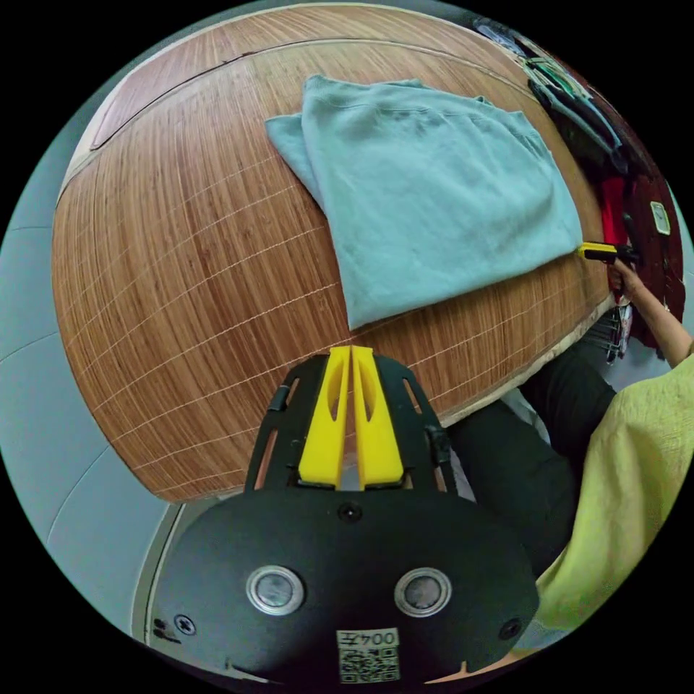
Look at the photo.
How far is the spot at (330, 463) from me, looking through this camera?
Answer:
6.4 cm
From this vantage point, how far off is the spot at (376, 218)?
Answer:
18.6 cm
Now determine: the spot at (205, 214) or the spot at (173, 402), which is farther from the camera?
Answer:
The spot at (173, 402)
